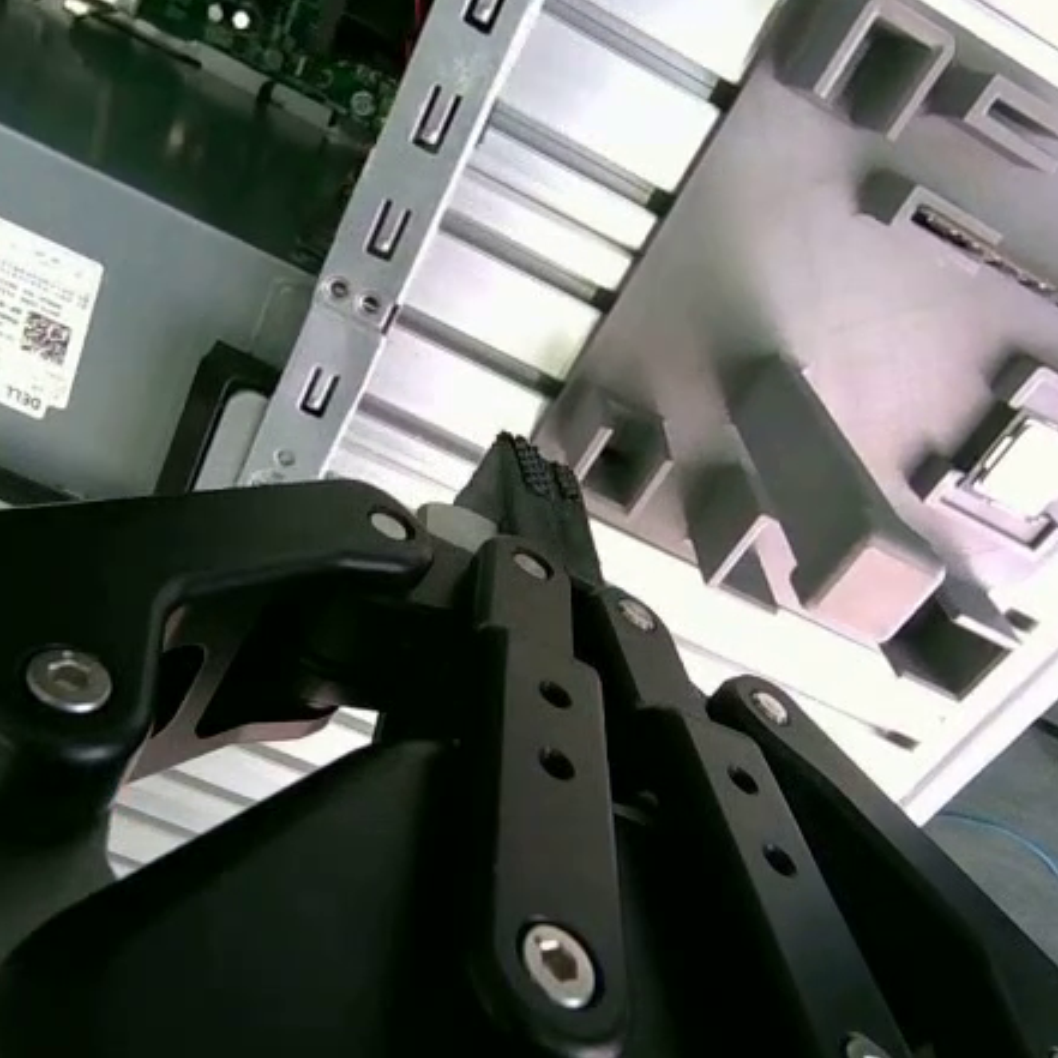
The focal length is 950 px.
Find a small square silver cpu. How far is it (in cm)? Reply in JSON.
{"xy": [1037, 459], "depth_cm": 36.1}
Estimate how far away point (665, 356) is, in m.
0.36
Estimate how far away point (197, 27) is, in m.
0.31
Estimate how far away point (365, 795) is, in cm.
8.0
